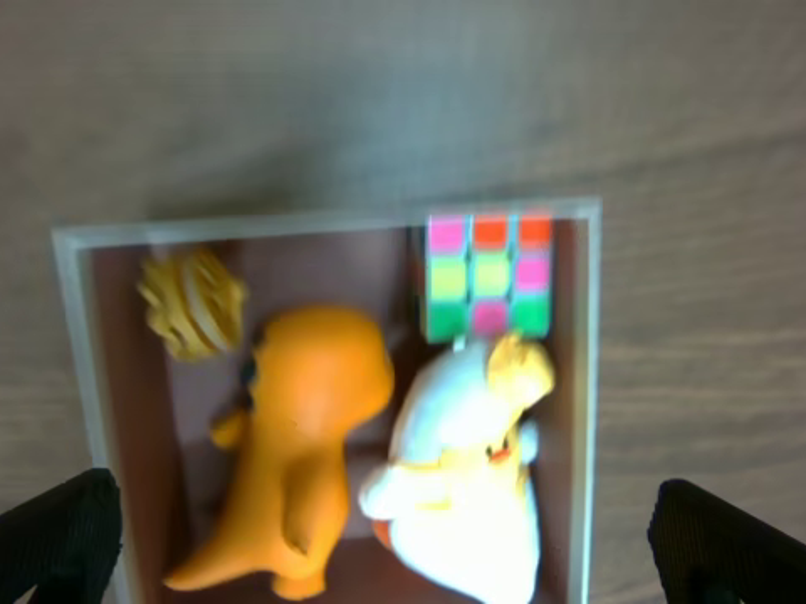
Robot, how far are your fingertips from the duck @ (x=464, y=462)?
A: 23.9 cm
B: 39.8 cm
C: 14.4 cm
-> C: 14.4 cm
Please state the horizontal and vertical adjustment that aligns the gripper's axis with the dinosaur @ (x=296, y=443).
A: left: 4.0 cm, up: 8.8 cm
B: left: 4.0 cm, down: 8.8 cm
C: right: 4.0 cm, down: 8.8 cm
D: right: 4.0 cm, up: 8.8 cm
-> B: left: 4.0 cm, down: 8.8 cm
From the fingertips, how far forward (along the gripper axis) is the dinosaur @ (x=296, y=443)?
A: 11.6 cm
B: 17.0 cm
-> A: 11.6 cm
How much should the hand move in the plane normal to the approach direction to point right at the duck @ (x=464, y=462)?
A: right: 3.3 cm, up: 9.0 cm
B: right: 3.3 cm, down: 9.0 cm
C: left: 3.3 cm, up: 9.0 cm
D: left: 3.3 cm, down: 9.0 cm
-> B: right: 3.3 cm, down: 9.0 cm
